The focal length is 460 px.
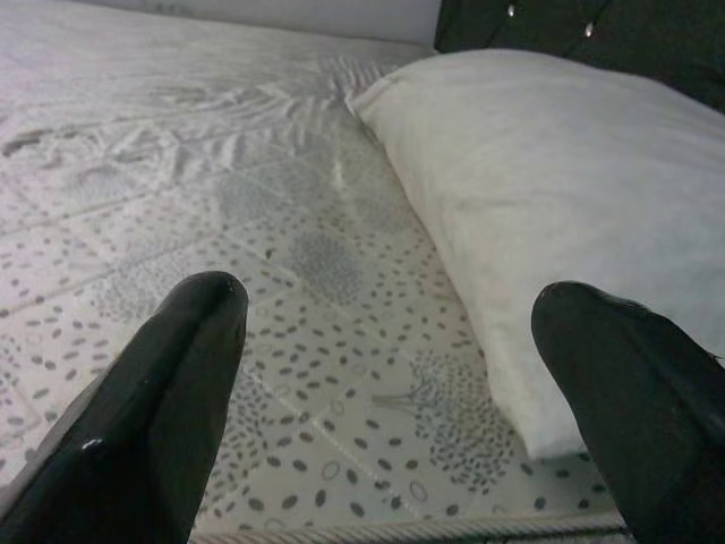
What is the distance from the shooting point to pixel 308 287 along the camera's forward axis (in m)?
0.381

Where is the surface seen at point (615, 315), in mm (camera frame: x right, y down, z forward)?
(43, 7, 80)

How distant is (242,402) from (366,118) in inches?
19.63

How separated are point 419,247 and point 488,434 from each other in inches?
8.63

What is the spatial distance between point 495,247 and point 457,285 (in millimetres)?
55

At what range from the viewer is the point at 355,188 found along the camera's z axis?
1.813 ft

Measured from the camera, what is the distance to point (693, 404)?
6.1 cm

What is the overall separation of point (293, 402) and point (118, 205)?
283 millimetres

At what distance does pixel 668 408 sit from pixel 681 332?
1.6 cm

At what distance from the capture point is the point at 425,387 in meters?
0.316

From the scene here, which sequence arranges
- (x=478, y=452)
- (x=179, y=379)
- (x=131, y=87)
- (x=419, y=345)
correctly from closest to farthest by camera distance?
(x=179, y=379), (x=478, y=452), (x=419, y=345), (x=131, y=87)

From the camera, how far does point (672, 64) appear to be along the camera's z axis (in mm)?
552

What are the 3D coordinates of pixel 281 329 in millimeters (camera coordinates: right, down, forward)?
(-63, 41, 334)

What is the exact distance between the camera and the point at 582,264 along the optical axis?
0.890ft

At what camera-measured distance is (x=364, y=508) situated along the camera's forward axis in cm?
24.1

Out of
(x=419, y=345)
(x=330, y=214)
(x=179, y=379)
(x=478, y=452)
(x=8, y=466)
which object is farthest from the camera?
(x=330, y=214)

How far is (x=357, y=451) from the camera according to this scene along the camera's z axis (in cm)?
26.5

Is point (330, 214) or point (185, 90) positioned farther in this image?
point (185, 90)

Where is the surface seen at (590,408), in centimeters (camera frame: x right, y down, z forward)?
(4.1, 2.5, 8.4)

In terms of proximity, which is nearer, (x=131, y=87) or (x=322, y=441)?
(x=322, y=441)

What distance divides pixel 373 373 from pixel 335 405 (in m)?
0.039

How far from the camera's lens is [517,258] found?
0.958 feet

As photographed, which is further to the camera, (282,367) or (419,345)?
(419,345)
